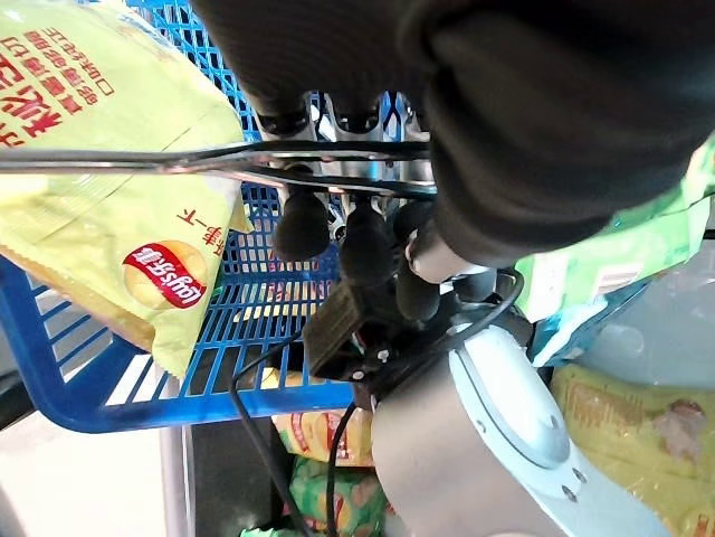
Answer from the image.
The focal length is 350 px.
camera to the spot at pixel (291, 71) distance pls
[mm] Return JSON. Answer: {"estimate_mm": 72}
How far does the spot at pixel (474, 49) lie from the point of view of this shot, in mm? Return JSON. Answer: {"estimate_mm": 50}
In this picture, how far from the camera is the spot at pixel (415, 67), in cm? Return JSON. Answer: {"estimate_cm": 6.3}
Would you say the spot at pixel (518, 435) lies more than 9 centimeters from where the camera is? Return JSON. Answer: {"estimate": true}
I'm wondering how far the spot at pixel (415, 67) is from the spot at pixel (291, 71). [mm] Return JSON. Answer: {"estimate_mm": 26}
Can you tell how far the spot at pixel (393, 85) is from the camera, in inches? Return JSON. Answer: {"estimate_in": 2.8}
